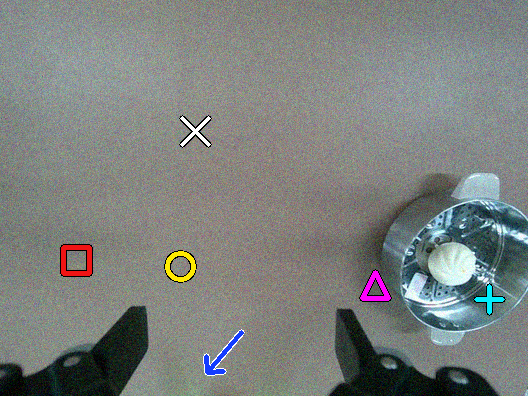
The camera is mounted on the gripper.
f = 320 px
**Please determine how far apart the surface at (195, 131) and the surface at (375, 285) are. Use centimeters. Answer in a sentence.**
A string stretched from the surface at (195, 131) to the surface at (375, 285) would measure 42.8 centimetres.

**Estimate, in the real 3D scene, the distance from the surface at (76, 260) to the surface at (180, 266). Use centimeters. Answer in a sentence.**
The surface at (76, 260) and the surface at (180, 266) are 17.8 centimetres apart.

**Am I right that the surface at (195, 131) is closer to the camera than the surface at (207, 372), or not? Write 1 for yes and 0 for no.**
1

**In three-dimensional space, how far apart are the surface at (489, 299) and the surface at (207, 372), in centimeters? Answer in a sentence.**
The distance separating the surface at (489, 299) and the surface at (207, 372) is roughly 54.3 centimetres.

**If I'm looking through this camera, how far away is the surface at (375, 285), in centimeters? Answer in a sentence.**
The surface at (375, 285) is at a depth of 60.3 centimetres.

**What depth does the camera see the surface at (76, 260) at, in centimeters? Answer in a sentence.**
The camera depth at the surface at (76, 260) is 55.4 centimetres.

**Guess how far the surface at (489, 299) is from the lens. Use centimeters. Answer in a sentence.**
The camera sees the surface at (489, 299) at a depth of 56.4 centimetres.

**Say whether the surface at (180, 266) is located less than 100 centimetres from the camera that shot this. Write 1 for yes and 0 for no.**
1

